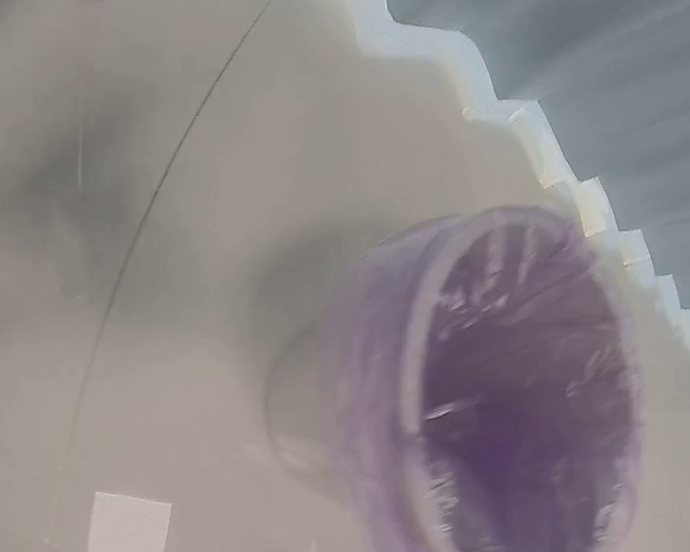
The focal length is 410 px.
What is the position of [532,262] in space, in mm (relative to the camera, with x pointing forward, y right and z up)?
(255, 121, 13)

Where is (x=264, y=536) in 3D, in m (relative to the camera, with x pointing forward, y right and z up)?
(0.317, -0.078, -0.230)

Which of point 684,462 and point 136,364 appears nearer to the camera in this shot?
point 136,364

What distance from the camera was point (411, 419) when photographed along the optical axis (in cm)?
15.0

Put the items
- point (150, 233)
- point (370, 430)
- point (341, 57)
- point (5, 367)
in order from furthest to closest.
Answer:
point (341, 57)
point (150, 233)
point (5, 367)
point (370, 430)

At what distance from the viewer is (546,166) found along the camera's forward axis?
72.3 cm

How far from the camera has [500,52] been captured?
0.605 m

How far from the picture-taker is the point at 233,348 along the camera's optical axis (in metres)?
0.358

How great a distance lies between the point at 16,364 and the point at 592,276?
436mm

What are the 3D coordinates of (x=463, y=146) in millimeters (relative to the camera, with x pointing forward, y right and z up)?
(597, 170, 197)

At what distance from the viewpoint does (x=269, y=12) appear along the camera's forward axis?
0.478 meters

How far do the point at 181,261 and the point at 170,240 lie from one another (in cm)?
2.1

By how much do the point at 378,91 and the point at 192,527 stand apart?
53.8cm

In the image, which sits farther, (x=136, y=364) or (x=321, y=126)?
(x=321, y=126)

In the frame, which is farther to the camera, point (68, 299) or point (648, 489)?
point (648, 489)

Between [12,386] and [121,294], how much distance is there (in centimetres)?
11.3

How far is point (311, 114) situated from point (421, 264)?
0.347 m

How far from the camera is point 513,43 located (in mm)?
583

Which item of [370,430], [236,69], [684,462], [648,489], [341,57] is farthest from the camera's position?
[684,462]

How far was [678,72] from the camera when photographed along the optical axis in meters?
0.496

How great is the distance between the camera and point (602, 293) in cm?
26.8

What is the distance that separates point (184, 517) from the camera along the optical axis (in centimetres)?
29.2

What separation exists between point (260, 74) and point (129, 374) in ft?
1.111
